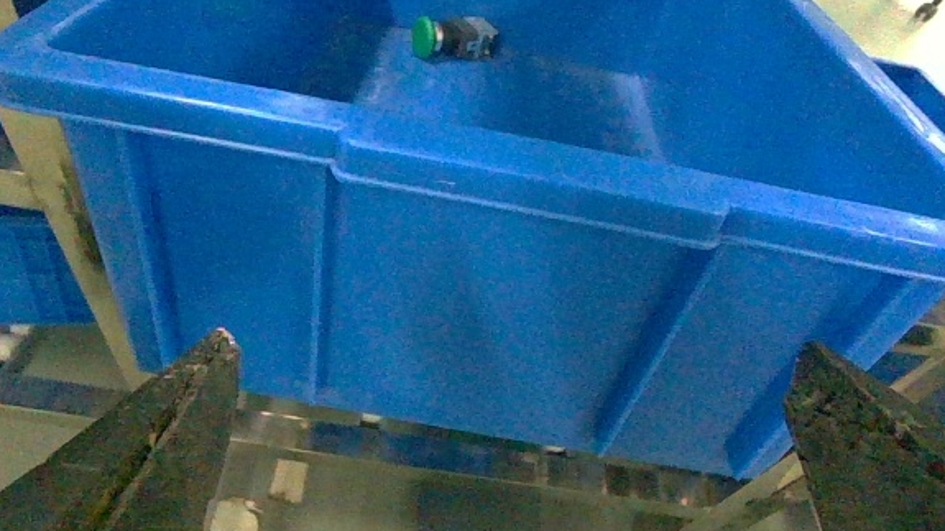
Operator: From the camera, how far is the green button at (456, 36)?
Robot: 61.4 cm.
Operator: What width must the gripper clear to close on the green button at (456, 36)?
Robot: 3.7 cm.
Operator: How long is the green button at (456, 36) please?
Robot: 8.1 cm.
